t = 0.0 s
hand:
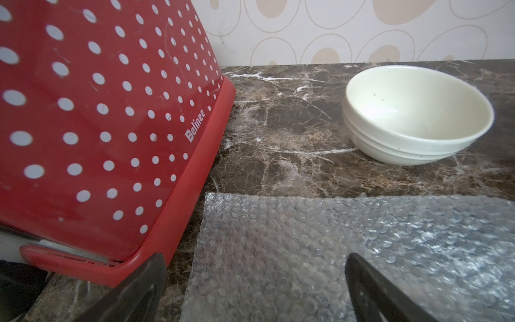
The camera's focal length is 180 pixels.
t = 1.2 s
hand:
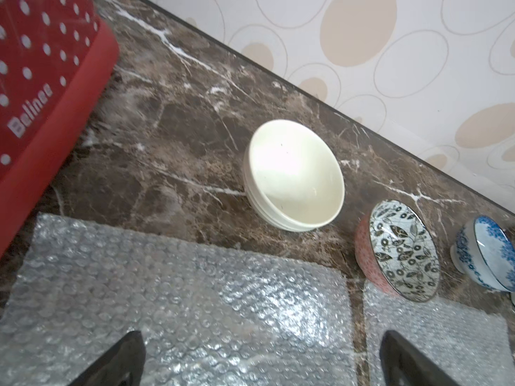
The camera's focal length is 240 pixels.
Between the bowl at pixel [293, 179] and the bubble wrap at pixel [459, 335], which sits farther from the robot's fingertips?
the bubble wrap
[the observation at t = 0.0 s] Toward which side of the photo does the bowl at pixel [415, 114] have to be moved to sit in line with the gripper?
left
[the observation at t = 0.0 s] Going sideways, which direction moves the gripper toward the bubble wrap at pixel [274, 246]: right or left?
right
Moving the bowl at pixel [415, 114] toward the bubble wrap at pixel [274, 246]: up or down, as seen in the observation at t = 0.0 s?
down
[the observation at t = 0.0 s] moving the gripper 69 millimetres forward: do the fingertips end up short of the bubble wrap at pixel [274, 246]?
nope
